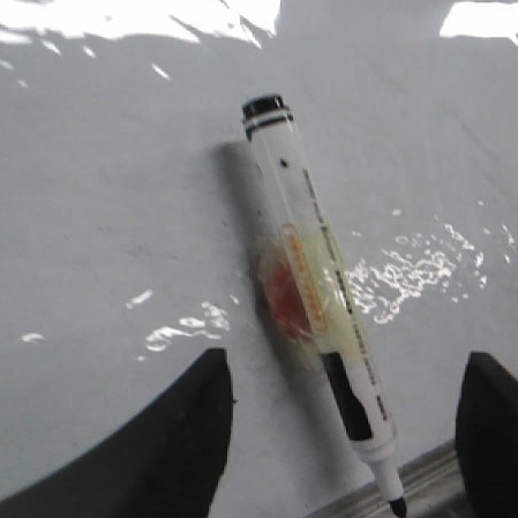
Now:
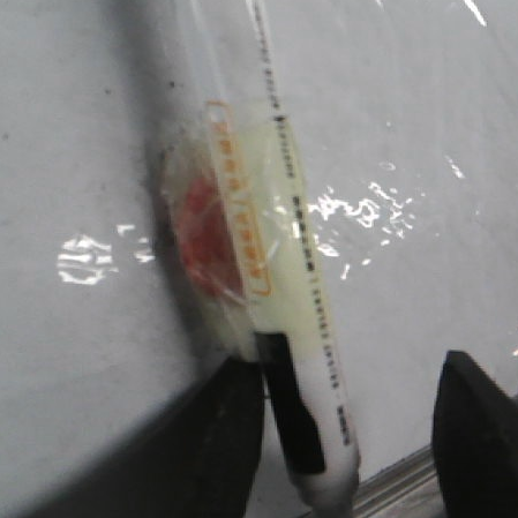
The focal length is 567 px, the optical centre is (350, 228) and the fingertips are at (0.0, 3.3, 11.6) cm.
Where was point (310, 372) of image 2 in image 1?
[356, 375]
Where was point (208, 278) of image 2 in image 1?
[289, 325]
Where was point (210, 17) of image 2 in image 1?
[283, 181]
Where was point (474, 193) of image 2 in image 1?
[473, 249]
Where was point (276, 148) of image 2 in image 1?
[323, 244]
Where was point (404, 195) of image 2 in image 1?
[417, 258]
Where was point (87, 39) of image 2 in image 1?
[212, 196]
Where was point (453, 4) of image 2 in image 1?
[438, 122]
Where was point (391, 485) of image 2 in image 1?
[431, 464]
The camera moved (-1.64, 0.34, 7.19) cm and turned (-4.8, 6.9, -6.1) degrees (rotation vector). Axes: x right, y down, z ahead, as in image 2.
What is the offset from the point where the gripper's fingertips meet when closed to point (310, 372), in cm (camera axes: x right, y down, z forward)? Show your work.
Match in image 1: (356, 375)
Lens distortion: small
Without the rotation = (356, 375) rotated by (4.8, -6.9, 6.1) degrees = (275, 322)
Shift in y = 322 - 372 = -50 px
Pixels from centre = 322 - 228 = 94 px
Depth = (focal length * move down - pixels from centre * move ahead) / shift = (567 * 0.34 - 94 * 7.19) / (-50) = (192.78 - 675.86) / (-50) = -483.08 / (-50) = 9.7 cm
Right of the camera = (x - centre x) * depth / focal length = (310 - 350) * 9.7 / 567 = -0.7 cm
Down from the camera = (y - centre y) * depth / focal length = (372 - 228) * 9.7 / 567 = 2.5 cm
Offset = (right, down, depth) - fingertips = (-0.7, 2.5, 9.7) - (0.0, 3.3, 11.6) = (-0.7, -0.8, -1.9) cm
Is that point where the fingertips would close? maybe
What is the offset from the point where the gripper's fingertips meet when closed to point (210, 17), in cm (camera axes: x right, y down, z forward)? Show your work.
Match in image 1: (283, 181)
Lens distortion: small
Without the rotation = (283, 181) rotated by (4.8, -6.9, 6.1) degrees = (220, 120)
Shift in y = 120 - 17 = 103 px
Pixels from centre = 120 - 228 = -108 px
Depth = (focal length * move down - pixels from centre * move ahead) / shift = (567 * 0.34 - (-108) * 7.19) / 103 = (192.78 - (-776.52)) / 103 = 969.3 / 103 = 9.4 cm
Right of the camera = (x - centre x) * depth / focal length = (210 - 350) * 9.4 / 567 = -2.3 cm
Down from the camera = (y - centre y) * depth / focal length = (17 - 228) * 9.4 / 567 = -3.5 cm
Offset = (right, down, depth) - fingertips = (-2.3, -3.5, 9.4) - (0.0, 3.3, 11.6) = (-2.3, -6.8, -2.2) cm
Is that point where the fingertips would close? no
